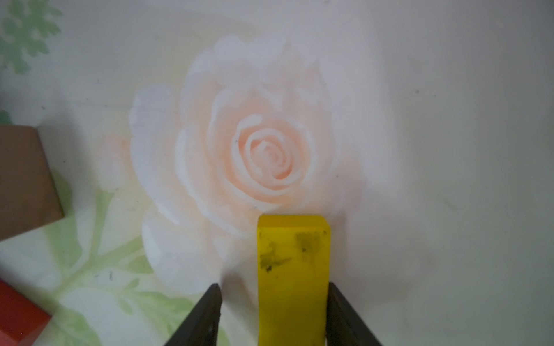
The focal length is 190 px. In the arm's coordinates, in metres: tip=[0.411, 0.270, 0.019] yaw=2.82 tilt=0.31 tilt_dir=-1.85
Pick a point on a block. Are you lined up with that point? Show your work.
Block: pixel (293, 270)
Where the gripper would land: (273, 291)
Offset right in the image ~ 0.009 m
Offset up in the image ~ 0.017 m
Image right, in the arm's axes = (cos(yaw), sin(yaw)) = (cos(2.82), sin(2.82)) = (-0.949, 0.316)
Image up, in the arm's axes = (-sin(yaw), cos(yaw)) = (-0.316, -0.949)
Move = offset right * image right + offset up * image up = 0.009 * (-0.949, 0.316) + 0.017 * (-0.316, -0.949) = (-0.014, -0.013) m
New position = tip + move = (0.411, 0.270) + (-0.014, -0.013) = (0.397, 0.257) m
Distance to move = sqrt((-0.014)**2 + (-0.013)**2) = 0.019 m
Lined up (within 0.02 m)? 0.019 < 0.02, so yes
